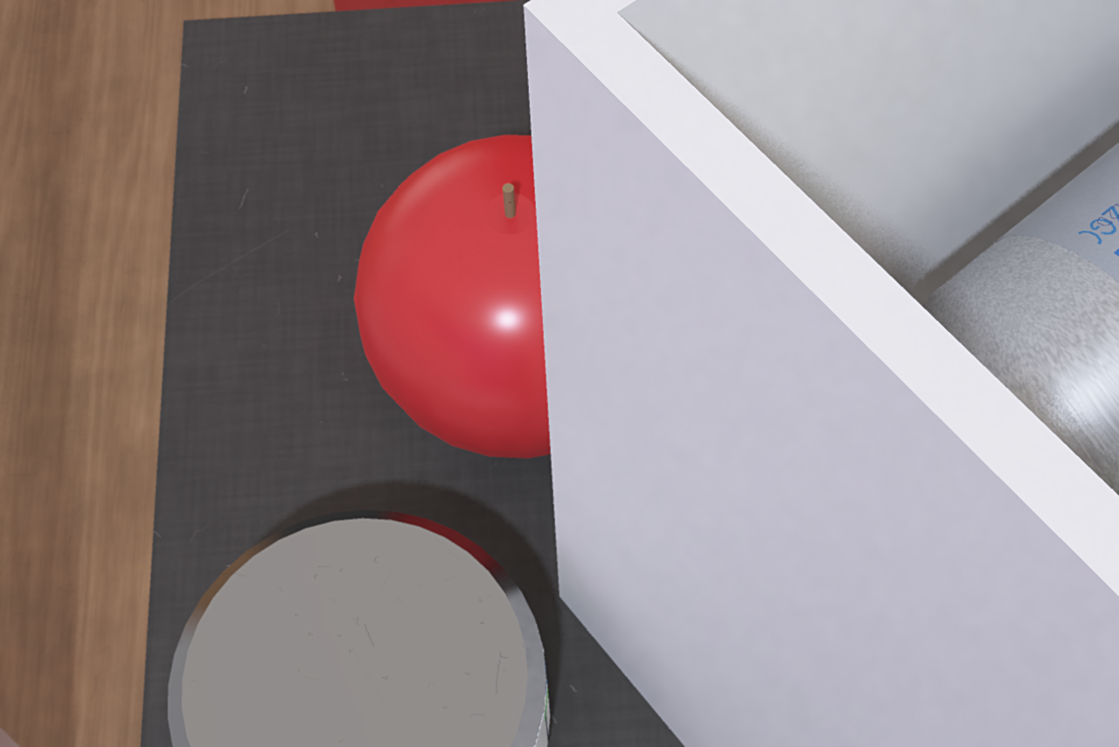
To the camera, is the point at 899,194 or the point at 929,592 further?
the point at 899,194

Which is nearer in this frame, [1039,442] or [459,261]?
[1039,442]

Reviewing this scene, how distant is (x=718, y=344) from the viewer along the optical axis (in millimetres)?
251

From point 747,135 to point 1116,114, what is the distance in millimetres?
157

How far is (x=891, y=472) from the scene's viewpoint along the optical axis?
227 millimetres

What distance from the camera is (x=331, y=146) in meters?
0.499

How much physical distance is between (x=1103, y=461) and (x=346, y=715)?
16.9 cm

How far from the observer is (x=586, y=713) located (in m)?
0.417

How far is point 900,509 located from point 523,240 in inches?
7.06

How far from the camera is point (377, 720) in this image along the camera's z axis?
15.00 inches

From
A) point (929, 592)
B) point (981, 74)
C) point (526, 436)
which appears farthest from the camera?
point (526, 436)

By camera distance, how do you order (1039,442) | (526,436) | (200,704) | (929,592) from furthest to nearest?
(526,436)
(200,704)
(929,592)
(1039,442)

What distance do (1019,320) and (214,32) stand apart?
0.916 ft

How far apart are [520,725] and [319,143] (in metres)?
0.197

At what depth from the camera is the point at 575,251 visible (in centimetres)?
27.8

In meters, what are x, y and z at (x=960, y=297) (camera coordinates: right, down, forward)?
(0.082, -0.015, 0.356)

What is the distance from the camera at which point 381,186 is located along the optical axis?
492 millimetres

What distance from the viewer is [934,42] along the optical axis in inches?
12.34

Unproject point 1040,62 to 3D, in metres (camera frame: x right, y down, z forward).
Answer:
(0.098, -0.063, 0.355)

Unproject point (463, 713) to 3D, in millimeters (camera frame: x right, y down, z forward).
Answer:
(-21, 75, 381)

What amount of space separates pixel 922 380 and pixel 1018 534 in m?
0.021

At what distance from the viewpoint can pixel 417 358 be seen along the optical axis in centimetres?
40.2

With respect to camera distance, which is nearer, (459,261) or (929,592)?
(929,592)
